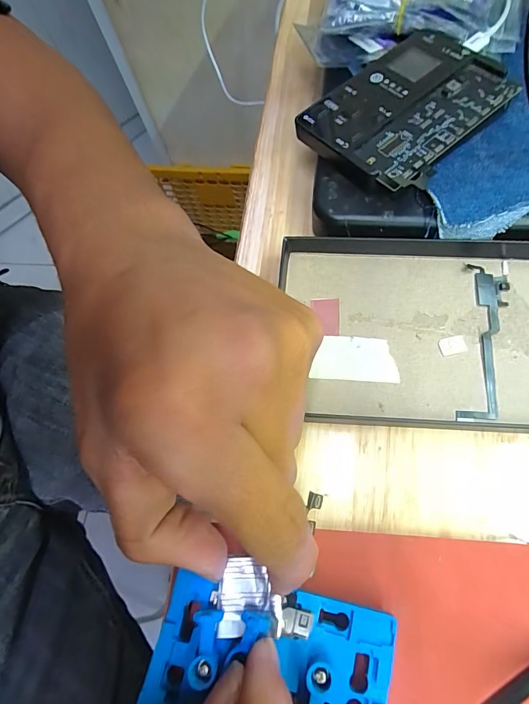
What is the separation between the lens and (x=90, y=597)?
0.369m

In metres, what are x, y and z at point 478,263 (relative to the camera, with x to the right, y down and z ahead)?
(0.117, -0.047, 0.192)

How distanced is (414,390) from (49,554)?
38.4cm

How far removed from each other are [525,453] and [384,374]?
71 millimetres

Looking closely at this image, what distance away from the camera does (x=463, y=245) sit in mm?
186

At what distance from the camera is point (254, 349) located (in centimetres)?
9.5

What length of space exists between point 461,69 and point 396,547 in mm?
248

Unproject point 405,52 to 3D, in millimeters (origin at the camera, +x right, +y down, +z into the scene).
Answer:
(84, -174, 216)

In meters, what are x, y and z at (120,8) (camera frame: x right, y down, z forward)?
(-0.183, -0.452, 0.544)

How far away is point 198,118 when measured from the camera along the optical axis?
63.2 centimetres

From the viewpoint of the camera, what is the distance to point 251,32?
1.828ft

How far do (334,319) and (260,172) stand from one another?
0.118m

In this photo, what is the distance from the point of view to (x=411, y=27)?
0.225m

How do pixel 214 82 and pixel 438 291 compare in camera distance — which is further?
pixel 214 82

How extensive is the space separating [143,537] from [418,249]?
17.9cm

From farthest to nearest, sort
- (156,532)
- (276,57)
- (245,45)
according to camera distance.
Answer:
1. (245,45)
2. (276,57)
3. (156,532)

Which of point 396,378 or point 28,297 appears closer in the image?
point 396,378

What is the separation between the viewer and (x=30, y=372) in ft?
1.091

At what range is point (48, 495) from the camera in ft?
1.216

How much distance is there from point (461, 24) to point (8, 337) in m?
0.401

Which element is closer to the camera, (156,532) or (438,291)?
(156,532)

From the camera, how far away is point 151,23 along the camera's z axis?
55.5 centimetres

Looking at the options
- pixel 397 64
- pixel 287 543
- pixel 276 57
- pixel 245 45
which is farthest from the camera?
pixel 245 45
